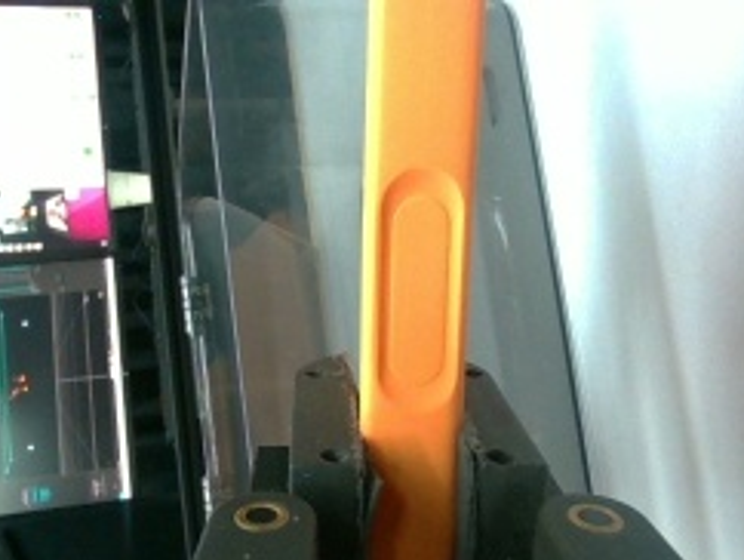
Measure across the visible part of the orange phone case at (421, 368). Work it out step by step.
Physical size ≈ 1.3 cm
Edges: (362, 366), (463, 371)
Size in the image = √((463 - 362)² + (371 - 366)²) = 101 px
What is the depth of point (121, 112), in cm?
185.1
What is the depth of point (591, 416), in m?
0.195
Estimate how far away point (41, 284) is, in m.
1.772
